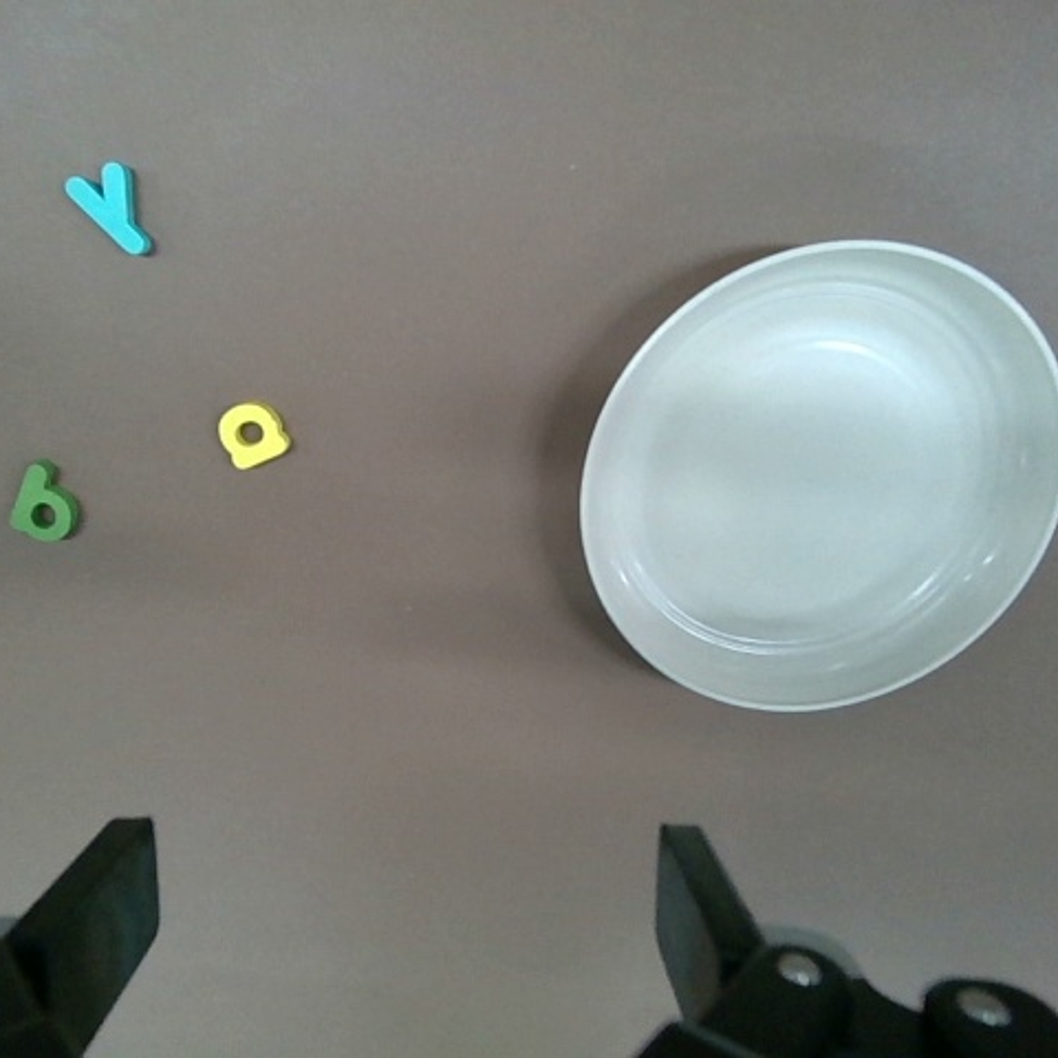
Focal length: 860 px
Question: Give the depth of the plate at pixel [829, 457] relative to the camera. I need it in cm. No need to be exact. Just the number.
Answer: 36

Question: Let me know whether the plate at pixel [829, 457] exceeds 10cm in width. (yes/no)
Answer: yes

